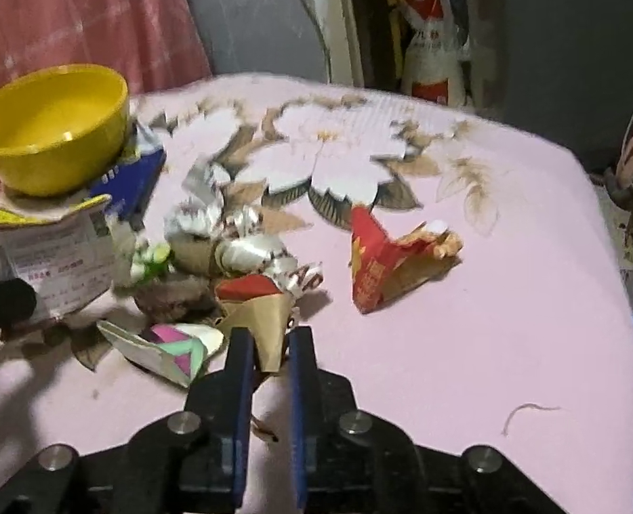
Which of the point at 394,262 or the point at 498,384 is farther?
the point at 394,262

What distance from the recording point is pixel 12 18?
0.921ft

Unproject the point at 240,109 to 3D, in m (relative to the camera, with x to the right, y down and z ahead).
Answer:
(-0.058, -0.116, 0.309)

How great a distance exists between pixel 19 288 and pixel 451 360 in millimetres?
179

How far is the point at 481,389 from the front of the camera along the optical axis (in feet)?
0.484

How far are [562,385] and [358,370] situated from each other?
0.087 metres

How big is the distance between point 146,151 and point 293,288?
195 mm

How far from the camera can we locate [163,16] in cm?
49.5

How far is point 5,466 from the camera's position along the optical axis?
0.410 ft

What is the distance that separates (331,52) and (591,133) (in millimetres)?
801

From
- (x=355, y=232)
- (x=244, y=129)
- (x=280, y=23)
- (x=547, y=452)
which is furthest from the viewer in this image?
(x=280, y=23)

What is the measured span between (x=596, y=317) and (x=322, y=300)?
0.135 metres

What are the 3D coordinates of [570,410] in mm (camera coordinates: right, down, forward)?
(102, 61, 135)

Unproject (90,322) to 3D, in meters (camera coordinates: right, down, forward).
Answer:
(-0.114, 0.035, 0.189)

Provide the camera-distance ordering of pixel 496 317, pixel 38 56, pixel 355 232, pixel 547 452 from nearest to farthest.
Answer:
pixel 547 452
pixel 496 317
pixel 355 232
pixel 38 56

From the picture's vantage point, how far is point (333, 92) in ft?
1.070

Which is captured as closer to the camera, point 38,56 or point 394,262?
point 394,262

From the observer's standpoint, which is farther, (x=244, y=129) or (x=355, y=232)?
(x=244, y=129)

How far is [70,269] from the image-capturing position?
15.4 cm

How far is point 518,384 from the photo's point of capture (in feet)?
0.481

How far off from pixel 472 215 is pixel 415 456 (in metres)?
0.171

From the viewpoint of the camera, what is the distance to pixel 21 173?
24.3 cm

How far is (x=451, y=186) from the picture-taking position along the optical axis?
0.229 m
